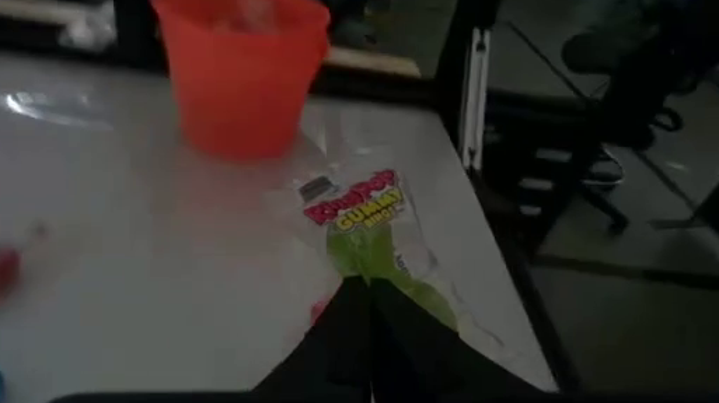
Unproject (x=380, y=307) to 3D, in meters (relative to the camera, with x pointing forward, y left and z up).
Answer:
(0.087, -0.004, -0.020)

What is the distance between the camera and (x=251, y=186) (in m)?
0.374

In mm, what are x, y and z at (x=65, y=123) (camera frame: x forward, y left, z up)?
(393, 265, 70)

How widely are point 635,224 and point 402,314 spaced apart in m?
2.301

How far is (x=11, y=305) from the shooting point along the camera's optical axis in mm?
242

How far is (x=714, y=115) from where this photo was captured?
3.478 meters

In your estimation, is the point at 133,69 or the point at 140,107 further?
the point at 133,69

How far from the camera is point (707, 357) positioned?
148.0cm

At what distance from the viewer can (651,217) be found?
2122mm

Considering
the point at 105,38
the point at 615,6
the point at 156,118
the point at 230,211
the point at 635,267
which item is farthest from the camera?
the point at 615,6

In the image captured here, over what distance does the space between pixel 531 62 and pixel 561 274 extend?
228.8 centimetres

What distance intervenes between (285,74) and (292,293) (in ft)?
0.561

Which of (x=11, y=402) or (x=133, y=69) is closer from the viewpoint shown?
(x=11, y=402)

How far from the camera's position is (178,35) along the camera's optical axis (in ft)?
1.106

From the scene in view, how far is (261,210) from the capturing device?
0.353 meters

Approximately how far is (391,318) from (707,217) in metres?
2.598

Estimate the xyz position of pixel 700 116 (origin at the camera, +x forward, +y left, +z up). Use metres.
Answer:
(3.393, -2.410, 0.597)

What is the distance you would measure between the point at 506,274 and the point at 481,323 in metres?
0.058

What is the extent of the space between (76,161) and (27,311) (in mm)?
154

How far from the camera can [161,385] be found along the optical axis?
0.737 feet

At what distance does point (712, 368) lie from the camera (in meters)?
1.444

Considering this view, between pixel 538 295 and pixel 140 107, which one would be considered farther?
pixel 140 107

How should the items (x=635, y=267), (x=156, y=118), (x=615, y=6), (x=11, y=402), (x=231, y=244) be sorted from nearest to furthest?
(x=11, y=402)
(x=231, y=244)
(x=156, y=118)
(x=635, y=267)
(x=615, y=6)
